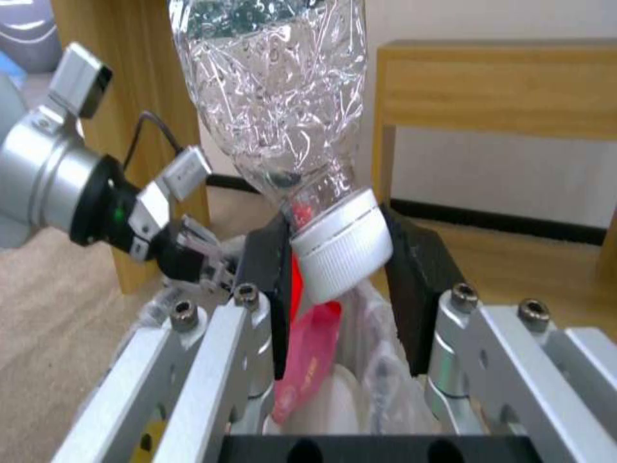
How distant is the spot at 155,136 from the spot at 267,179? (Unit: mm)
Around 922 millimetres
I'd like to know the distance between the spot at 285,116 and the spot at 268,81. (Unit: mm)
Around 11 millimetres
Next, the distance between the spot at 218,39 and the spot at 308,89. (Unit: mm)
Around 35 millimetres
